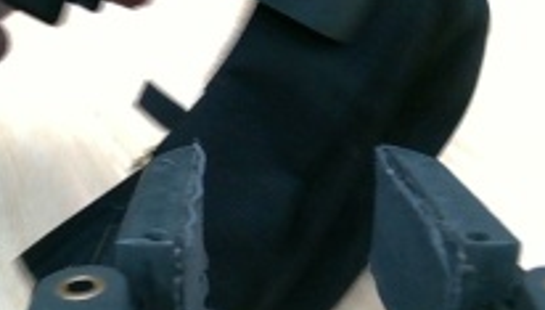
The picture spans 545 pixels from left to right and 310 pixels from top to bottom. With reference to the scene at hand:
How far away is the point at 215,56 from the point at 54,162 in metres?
0.124

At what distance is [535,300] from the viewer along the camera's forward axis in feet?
0.215

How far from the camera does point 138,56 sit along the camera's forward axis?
0.371 m

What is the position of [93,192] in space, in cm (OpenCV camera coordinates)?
(-8.9, 1.8, 28.1)

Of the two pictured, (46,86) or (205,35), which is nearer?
(46,86)

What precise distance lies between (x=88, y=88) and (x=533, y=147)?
252mm

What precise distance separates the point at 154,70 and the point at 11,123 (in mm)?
91

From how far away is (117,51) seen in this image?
377 mm

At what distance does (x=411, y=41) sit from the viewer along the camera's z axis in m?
0.162

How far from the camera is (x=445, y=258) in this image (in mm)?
74

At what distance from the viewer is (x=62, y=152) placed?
304mm

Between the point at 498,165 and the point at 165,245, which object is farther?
the point at 498,165

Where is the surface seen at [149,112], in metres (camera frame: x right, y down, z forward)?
(-0.061, -0.021, 0.282)

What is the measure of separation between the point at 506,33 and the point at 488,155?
0.122 metres

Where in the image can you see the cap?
(342, 104)

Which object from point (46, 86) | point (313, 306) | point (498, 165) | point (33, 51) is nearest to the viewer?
point (313, 306)

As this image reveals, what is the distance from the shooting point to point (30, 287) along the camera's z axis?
24.0 centimetres

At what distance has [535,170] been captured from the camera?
0.283 meters
